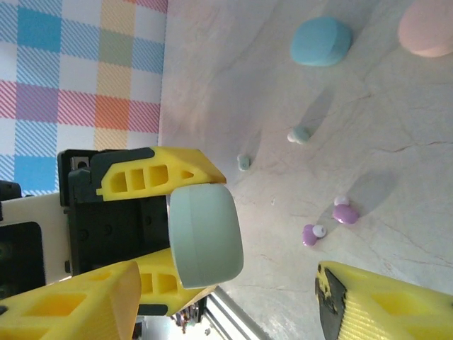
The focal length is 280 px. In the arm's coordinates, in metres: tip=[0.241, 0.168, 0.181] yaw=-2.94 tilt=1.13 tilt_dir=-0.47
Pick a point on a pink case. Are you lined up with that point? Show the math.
Pink case: at (428, 24)
Going straight down, the gripper lands: right of the picture
Offset right in the picture ~ 0.012 m (as if seen from straight overhead; perspective puts the point's pixel left of the landing spot)
Offset up in the picture ~ 0.136 m
Picture right, in the arm's axes = (cos(yaw), sin(yaw)) = (cos(-2.94), sin(-2.94)) = (-0.980, -0.200)
Picture up, in the arm's axes = (-sin(yaw), cos(yaw)) = (0.200, -0.980)
Move = offset right * picture right + offset up * picture up = 0.012 * (-0.980, -0.200) + 0.136 * (0.200, -0.980) = (0.015, -0.136) m
Goal = tip + move = (0.241, 0.168) + (0.015, -0.136) = (0.256, 0.032) m
Distance to move = sqrt(0.015**2 + (-0.136)**2) = 0.137 m
Lined up (within 0.02 m)? 0.137 >= 0.02, so no
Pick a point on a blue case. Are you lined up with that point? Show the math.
Blue case: at (320, 41)
Going straight down, the gripper lands: right of the picture
Offset right in the picture ~ -0.071 m
Offset up in the picture ~ 0.173 m
Picture right, in the arm's axes = (cos(yaw), sin(yaw)) = (cos(-2.94), sin(-2.94)) = (-0.980, -0.200)
Picture up, in the arm's axes = (-sin(yaw), cos(yaw)) = (0.200, -0.980)
Move = offset right * picture right + offset up * picture up = -0.071 * (-0.980, -0.200) + 0.173 * (0.200, -0.980) = (0.104, -0.155) m
Goal = tip + move = (0.241, 0.168) + (0.104, -0.155) = (0.345, 0.013) m
Distance to move = sqrt(0.104**2 + (-0.155)**2) = 0.187 m
Lined up (within 0.02 m)? 0.187 >= 0.02, so no
